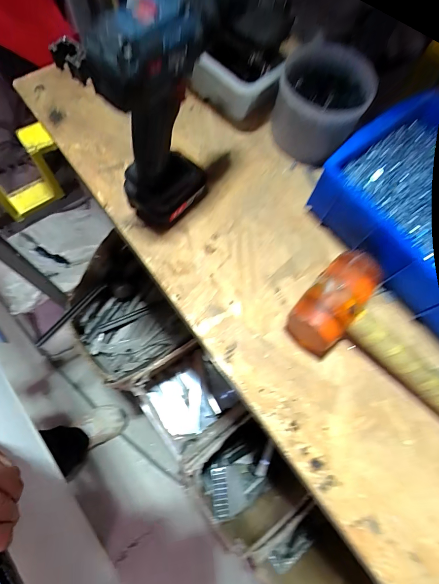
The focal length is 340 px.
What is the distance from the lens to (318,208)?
1.409 feet

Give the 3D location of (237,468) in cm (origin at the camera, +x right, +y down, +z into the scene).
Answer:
(5.0, 47.4, 90.2)

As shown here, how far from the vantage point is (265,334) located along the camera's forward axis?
1.272 feet

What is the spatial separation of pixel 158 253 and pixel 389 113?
0.32 metres

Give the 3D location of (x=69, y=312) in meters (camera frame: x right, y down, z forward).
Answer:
(-0.371, 0.051, 0.830)

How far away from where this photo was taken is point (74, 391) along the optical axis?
1.22 m

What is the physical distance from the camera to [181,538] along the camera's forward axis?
3.502ft

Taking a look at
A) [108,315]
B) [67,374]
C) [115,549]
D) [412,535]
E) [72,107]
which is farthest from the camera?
[67,374]

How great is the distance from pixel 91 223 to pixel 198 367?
0.63 metres

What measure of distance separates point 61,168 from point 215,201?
0.26 m

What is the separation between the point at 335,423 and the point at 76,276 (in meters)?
0.92

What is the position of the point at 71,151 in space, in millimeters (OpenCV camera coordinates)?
(-202, -191, 457)

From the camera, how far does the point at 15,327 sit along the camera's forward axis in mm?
1254

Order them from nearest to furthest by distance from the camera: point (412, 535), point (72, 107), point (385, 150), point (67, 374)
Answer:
point (412, 535) → point (385, 150) → point (72, 107) → point (67, 374)

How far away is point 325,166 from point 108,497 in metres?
1.20

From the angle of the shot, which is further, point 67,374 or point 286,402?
point 67,374

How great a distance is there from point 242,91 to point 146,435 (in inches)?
43.03

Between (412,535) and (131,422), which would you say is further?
(131,422)

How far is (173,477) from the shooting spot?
1.13m

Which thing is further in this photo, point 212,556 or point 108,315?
point 212,556

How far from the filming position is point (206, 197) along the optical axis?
1.431ft

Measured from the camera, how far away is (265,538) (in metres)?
0.67

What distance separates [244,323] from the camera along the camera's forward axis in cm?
39.2
